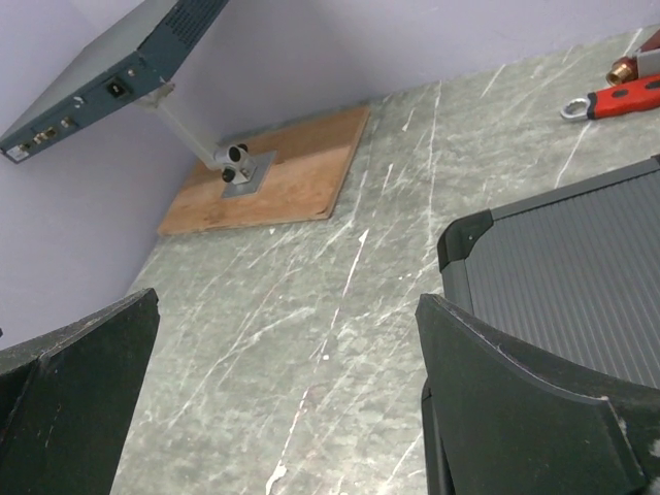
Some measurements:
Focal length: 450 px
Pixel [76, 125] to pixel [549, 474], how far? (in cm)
approximately 64.2 centimeters
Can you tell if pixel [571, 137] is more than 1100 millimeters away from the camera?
no
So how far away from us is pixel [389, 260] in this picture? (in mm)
approximately 535 millimeters
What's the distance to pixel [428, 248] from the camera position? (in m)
approximately 0.513 meters
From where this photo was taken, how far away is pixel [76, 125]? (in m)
approximately 0.562 meters
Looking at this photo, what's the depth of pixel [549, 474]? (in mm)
approximately 72 millimeters
